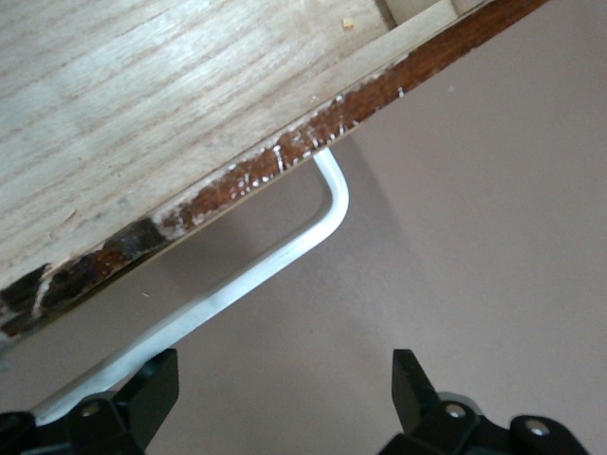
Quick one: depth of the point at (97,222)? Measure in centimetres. Roughly 12.6 centimeters.
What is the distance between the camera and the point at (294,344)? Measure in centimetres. About 29.1 centimeters.
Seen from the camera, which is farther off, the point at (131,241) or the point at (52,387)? The point at (52,387), by depth.
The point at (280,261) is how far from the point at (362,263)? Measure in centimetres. I'd say 15.2 centimeters.
